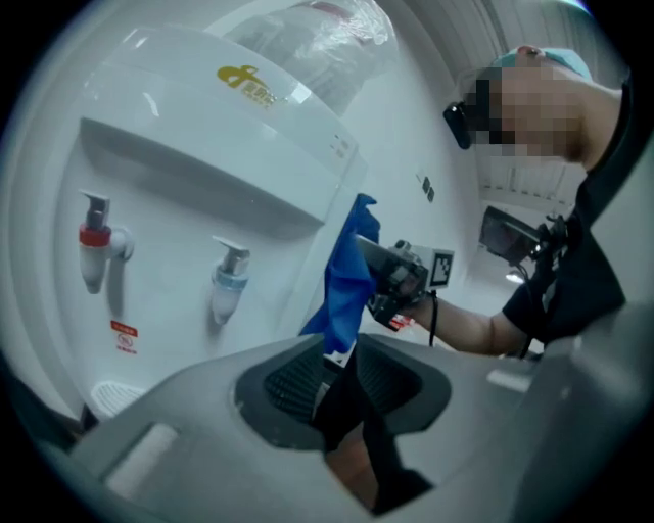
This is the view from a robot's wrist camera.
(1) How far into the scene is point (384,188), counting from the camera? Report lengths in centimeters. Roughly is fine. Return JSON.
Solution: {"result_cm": 64}
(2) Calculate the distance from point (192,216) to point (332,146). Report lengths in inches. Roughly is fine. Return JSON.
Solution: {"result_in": 6}
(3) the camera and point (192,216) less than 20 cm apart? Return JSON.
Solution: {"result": true}
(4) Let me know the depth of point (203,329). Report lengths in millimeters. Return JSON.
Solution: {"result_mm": 134}
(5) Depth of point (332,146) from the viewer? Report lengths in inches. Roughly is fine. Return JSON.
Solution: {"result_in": 5}
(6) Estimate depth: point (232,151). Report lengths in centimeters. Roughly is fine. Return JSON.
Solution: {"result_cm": 9}
